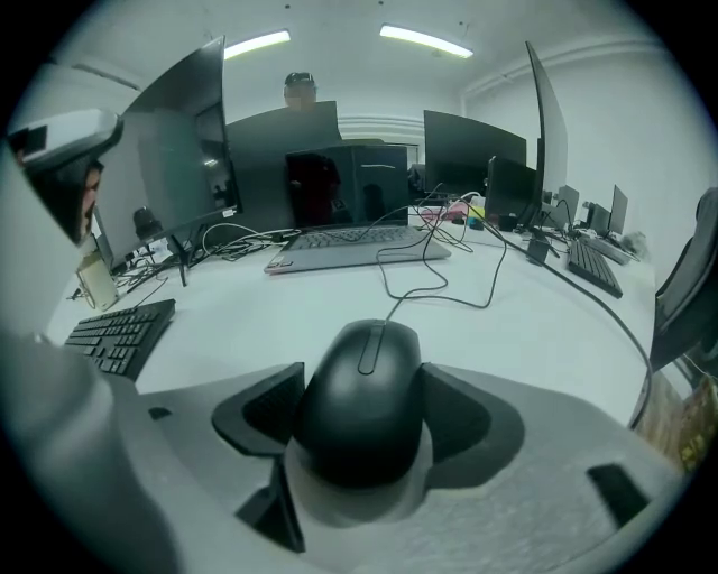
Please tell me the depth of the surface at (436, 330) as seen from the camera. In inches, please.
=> Approximately 5.9 inches.
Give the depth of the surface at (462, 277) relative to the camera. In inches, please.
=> Approximately 8.8 inches.
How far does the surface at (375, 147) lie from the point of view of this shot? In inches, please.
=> Approximately 14.1 inches.
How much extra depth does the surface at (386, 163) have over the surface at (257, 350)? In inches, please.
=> Approximately 9.4 inches.
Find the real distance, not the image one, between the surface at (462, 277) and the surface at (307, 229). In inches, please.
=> Approximately 15.1 inches.
